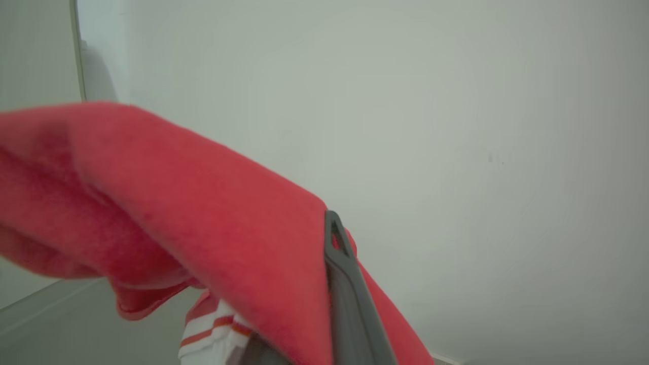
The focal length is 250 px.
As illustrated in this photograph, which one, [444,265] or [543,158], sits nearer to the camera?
[543,158]

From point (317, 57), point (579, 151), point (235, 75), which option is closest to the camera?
point (579, 151)

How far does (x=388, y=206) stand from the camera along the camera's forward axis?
57.5 cm

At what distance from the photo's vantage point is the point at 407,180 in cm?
53.9

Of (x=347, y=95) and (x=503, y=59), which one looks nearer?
(x=503, y=59)

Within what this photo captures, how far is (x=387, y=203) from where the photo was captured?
1.881ft

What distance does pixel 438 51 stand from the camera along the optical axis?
446 millimetres

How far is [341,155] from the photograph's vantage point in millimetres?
587

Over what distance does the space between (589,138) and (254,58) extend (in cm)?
70.3

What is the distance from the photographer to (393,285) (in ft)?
2.076

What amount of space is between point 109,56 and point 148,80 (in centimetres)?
21.8

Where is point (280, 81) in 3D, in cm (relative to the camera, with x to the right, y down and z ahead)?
(-10.5, -29.3, 59.7)

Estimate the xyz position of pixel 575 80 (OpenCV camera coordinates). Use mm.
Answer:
(409, -197, 374)

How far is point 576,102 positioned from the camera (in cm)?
38.1

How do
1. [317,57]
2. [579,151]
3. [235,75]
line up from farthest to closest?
[235,75], [317,57], [579,151]

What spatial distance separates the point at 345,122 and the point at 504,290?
508 mm

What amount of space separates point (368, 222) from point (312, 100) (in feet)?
1.048

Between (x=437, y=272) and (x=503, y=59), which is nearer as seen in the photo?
(x=503, y=59)

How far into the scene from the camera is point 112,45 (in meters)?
0.800

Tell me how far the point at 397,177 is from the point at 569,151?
29.9cm

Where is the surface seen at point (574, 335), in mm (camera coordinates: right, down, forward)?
(530, 282, 484)

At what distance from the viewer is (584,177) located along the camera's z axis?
0.405 meters

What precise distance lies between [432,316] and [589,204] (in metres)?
0.400
